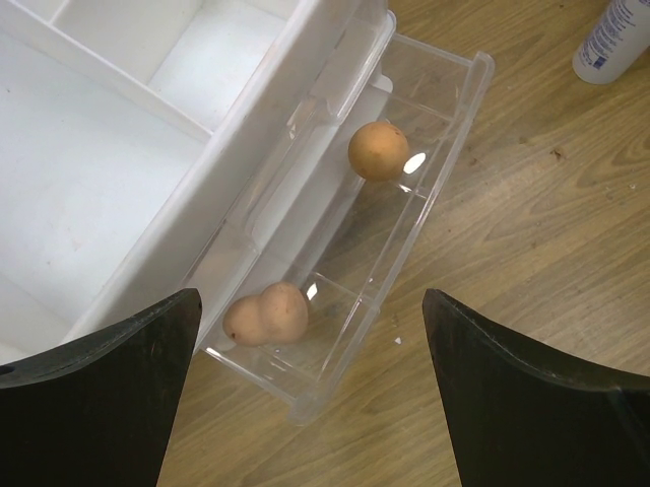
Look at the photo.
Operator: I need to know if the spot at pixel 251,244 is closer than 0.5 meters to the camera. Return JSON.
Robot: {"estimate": true}
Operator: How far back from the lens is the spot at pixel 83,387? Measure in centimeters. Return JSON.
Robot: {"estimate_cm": 8.0}
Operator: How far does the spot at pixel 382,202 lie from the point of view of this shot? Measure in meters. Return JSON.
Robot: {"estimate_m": 0.354}
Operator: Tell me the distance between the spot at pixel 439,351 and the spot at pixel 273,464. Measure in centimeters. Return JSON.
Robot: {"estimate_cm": 25.6}
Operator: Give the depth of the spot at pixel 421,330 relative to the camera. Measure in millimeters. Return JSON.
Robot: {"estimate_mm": 330}
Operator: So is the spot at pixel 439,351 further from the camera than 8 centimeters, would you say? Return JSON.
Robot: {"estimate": true}
